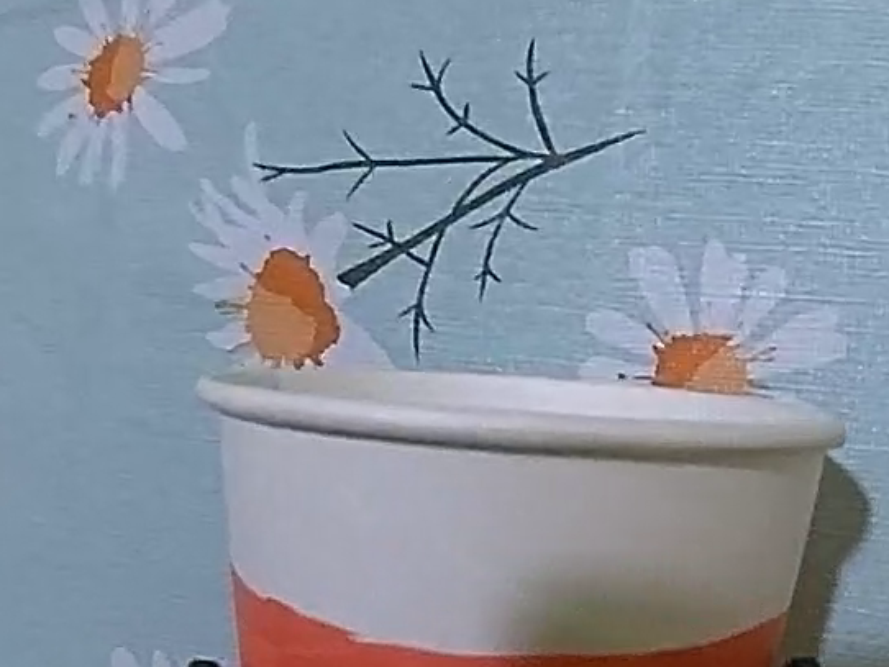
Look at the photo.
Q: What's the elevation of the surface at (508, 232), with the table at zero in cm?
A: 0.0 cm.
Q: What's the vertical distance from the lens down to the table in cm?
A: 14.9 cm.
